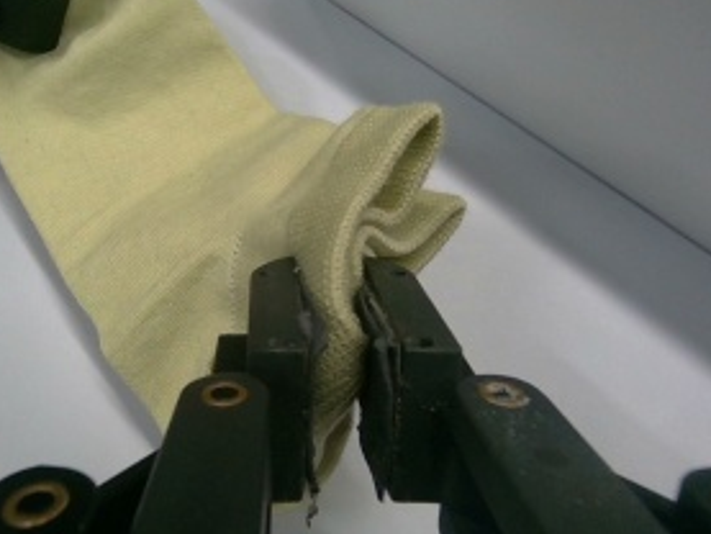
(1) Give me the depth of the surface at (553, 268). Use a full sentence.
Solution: The camera sees the surface at (553, 268) at a depth of 0.171 m.
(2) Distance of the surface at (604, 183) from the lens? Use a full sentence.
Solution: The distance from the camera to the surface at (604, 183) is 0.184 m.
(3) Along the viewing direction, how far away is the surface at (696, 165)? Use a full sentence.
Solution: Seen from the camera, the surface at (696, 165) lies at a depth of 0.152 m.
